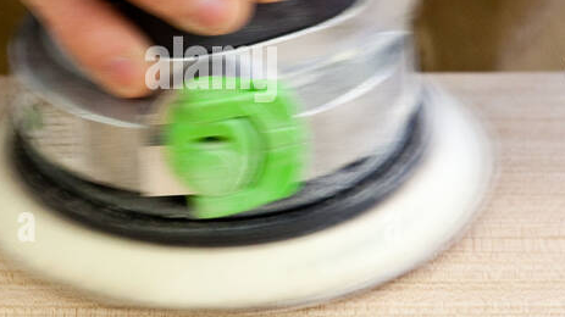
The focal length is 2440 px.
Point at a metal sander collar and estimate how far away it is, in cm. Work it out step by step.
Location: (305, 65)
Edge pixels: (20, 138), (413, 49)
Apparent size = √((413 - 20)² + (138 - 49)²) = 403 px
Actual size ≈ 11.4 cm
Distance = focal length · actual size / apparent size = 2440 · 11.4 / 403 = 69.0 cm
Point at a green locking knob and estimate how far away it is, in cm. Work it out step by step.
Location: (236, 144)
Edge pixels: (169, 110), (302, 177)
Apparent size = √((302 - 169)² + (177 - 110)²) = 149 px
Actual size ≈ 4.1 cm
Distance = focal length · actual size / apparent size = 2440 · 4.1 / 149 = 67.1 cm
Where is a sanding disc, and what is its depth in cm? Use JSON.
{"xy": [253, 262], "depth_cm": 69.5}
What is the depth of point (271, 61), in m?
0.67
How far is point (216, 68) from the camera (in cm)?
66.8
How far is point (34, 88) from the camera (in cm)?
70.2
